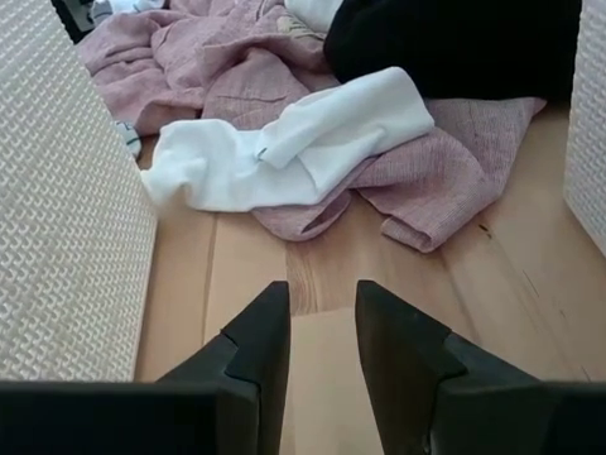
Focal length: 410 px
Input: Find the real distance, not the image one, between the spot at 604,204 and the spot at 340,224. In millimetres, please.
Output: 116
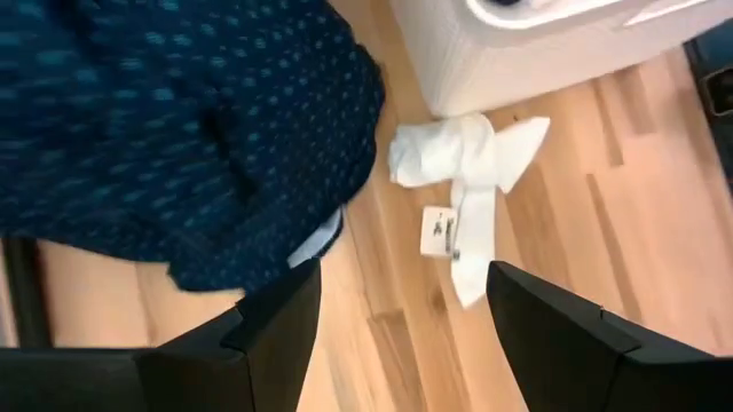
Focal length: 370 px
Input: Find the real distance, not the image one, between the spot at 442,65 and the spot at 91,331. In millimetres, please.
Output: 418
